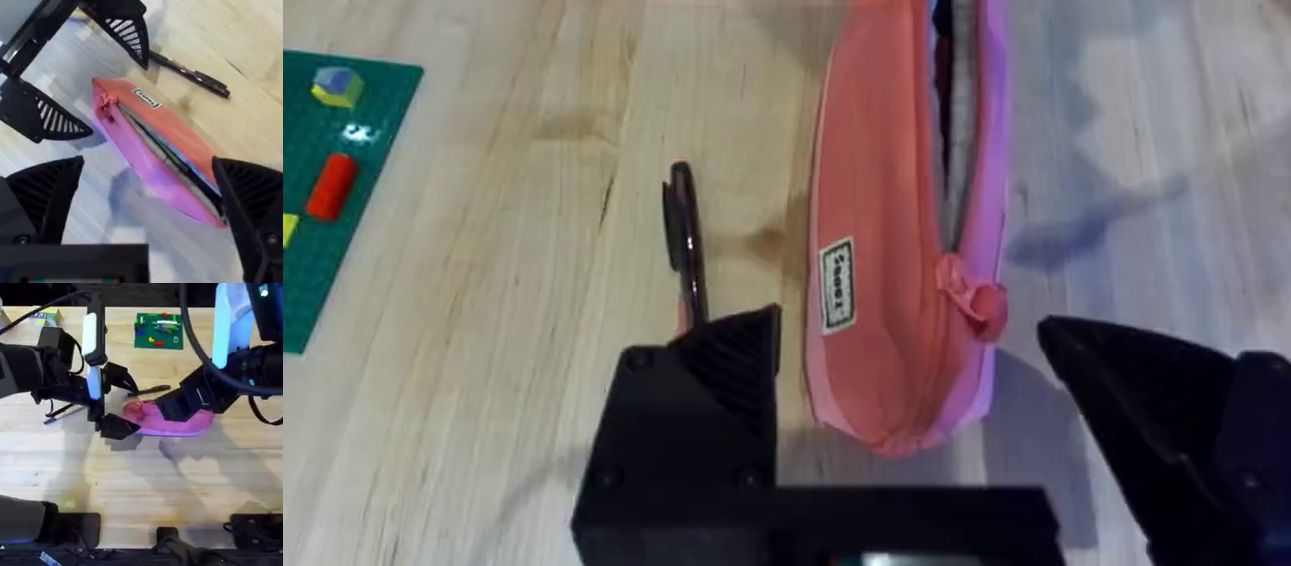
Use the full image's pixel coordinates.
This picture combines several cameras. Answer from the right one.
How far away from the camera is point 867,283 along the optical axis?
8.52 inches

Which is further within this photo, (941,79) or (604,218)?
(604,218)

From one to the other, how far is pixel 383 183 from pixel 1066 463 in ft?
1.15

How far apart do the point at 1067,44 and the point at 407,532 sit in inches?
16.06

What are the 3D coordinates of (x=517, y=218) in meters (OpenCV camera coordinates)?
(-0.130, -0.035, 0.283)

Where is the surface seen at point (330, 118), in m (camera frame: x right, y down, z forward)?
(-0.234, -0.089, 0.298)

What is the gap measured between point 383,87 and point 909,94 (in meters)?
0.28

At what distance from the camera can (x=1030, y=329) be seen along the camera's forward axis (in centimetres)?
26.9

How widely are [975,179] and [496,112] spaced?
24.9cm

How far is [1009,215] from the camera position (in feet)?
0.95

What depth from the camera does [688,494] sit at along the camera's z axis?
10.3 cm

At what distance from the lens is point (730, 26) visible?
328 millimetres

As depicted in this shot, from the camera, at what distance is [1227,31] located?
0.34 metres

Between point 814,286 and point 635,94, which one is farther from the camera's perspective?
point 635,94

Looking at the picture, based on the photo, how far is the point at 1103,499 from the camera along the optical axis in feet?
0.80

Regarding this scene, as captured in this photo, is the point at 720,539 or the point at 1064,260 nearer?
the point at 720,539

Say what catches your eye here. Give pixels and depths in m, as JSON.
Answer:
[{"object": "pouch", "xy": [888, 252], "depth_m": 0.212}]

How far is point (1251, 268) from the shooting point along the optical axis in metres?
0.28
